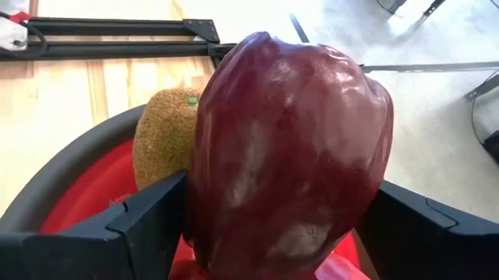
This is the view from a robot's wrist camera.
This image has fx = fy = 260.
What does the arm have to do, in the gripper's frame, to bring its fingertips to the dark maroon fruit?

Travel 0.0 in to the right, 1.2 in up and 1.3 in back.

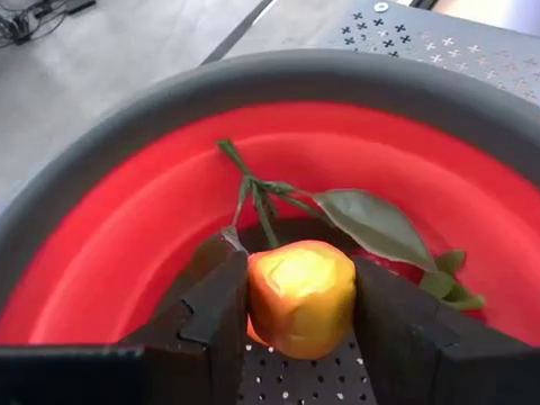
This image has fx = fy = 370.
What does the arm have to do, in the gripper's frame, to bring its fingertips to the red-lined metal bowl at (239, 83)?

Travel 0.8 in to the left, 2.0 in up and 1.6 in forward.

